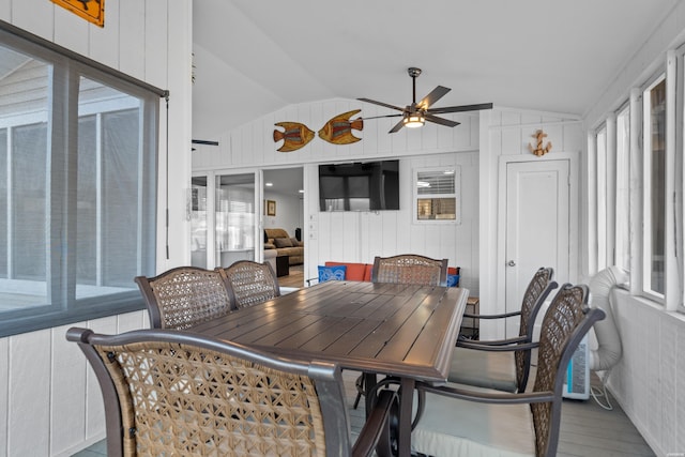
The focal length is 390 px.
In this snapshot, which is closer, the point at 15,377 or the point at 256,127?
the point at 15,377

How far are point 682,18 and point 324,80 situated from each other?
11.2ft

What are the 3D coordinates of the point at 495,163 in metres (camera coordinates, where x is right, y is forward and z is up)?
(1.74, 4.40, 0.74)

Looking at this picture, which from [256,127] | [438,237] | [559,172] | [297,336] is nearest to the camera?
[297,336]

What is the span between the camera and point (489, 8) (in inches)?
95.0

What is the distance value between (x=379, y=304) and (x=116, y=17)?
237cm

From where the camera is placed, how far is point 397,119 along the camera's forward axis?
509 cm

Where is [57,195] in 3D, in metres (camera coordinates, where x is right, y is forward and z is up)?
(-1.53, 2.07, 0.18)

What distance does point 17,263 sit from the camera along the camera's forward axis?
1912 mm

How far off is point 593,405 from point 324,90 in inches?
173

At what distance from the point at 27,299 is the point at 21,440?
0.69 meters

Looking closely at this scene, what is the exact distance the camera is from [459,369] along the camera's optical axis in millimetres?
2148

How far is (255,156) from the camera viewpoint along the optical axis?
6.02 m

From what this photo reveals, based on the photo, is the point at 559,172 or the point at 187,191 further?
the point at 559,172

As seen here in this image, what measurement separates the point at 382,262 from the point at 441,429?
1.99m

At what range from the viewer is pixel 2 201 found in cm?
186

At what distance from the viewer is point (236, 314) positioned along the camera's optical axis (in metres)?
2.00

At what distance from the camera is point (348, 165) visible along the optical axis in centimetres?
548

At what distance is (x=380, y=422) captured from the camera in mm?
1168

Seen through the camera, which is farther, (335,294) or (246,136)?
(246,136)

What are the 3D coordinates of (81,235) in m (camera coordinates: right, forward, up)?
(-1.49, 2.21, -0.04)

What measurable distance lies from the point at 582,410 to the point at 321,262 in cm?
367

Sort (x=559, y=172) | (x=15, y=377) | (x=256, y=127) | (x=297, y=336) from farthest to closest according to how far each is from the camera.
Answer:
(x=256, y=127) > (x=559, y=172) > (x=15, y=377) > (x=297, y=336)
